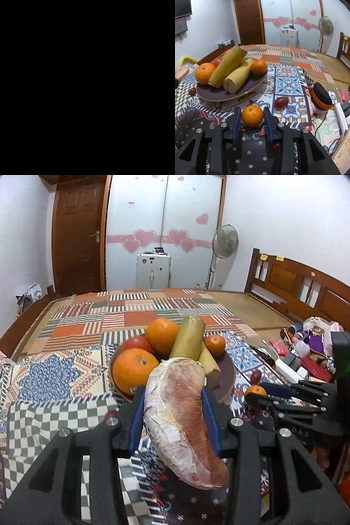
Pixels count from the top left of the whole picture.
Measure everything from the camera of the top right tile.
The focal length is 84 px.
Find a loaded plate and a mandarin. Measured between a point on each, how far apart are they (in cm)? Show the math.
Loaded plate: pixel (221, 94), depth ≈ 17.3 cm
Mandarin: pixel (252, 116), depth ≈ 10.7 cm
Difference in the image plane ≈ 7.0 cm
Depth difference = 17.3 − 10.7 = 6.6 cm
Distance = √(difference in the image plane² + depth difference²) = √(7.0² + 6.6²) = 9.6 cm
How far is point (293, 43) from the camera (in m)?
1.290
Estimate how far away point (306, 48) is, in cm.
151.1
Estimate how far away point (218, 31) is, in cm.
156.6
